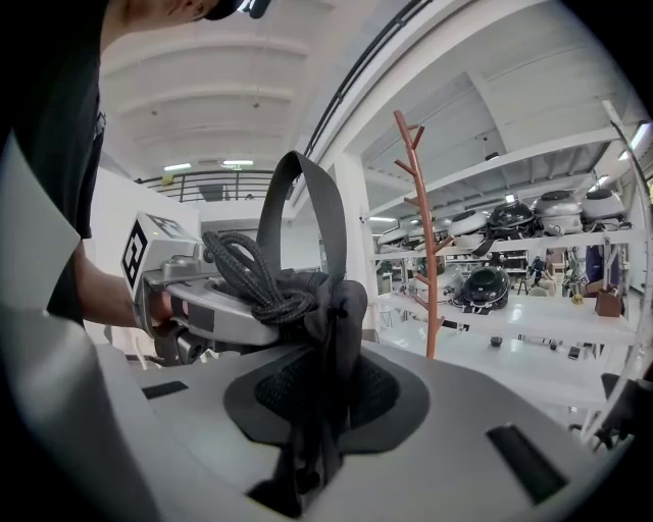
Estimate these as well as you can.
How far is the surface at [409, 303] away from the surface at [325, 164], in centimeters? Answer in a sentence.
The actual distance between the surface at [409, 303] and the surface at [325, 164] is close to 209.9cm.

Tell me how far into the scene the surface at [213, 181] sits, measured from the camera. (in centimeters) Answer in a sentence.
From where the picture was taken, the surface at [213, 181] is about 335.9cm away.

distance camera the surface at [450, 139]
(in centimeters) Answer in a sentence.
From the viewpoint of this photo, the surface at [450, 139] is 151.6cm away.

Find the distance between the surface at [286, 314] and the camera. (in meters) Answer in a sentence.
The depth of the surface at [286, 314] is 0.096m.

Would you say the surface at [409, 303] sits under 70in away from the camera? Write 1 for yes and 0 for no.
1

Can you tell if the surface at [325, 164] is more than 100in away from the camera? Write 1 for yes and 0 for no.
0

